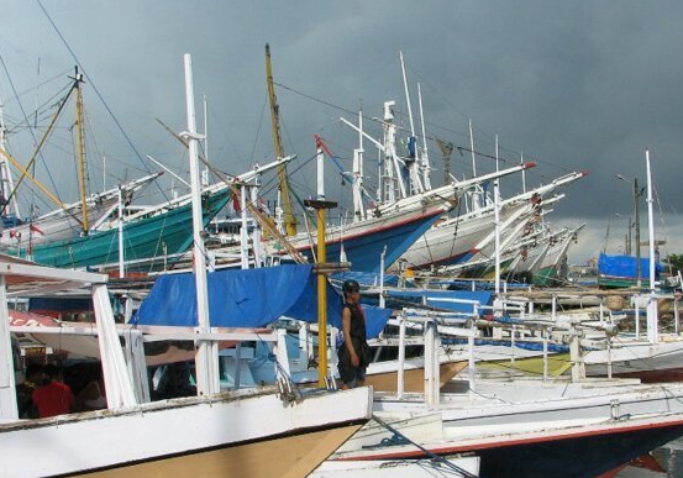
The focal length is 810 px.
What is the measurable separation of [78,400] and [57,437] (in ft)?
14.3

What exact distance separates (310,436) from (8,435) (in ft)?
8.16

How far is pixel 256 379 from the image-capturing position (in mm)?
14793

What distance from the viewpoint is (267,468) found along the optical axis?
7153mm

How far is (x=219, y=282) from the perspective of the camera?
11083mm

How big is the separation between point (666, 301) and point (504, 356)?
10759mm

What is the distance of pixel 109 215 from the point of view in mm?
34375

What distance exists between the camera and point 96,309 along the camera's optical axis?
25.1ft

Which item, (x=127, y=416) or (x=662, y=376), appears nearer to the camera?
(x=127, y=416)

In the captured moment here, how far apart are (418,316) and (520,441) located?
2383 millimetres

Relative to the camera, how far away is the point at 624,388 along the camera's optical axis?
1200 centimetres

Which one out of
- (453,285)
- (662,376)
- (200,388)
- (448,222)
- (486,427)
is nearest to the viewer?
(200,388)

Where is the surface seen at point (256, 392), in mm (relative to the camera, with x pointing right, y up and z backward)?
(-754, -1359, -7206)

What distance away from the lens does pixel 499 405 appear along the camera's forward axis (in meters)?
10.9

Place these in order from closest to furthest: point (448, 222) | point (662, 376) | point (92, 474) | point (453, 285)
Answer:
point (92, 474) < point (662, 376) < point (453, 285) < point (448, 222)

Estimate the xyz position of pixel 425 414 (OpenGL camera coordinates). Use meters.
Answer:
(1.05, -2.20, -10.11)

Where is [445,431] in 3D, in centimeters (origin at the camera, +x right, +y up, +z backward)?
(133, -247, -1034)

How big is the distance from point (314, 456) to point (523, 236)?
36.6m

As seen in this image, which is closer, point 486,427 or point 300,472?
point 300,472

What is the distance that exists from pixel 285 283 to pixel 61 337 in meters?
3.49

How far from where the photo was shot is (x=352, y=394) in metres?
7.27

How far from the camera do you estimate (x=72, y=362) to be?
13.5 m
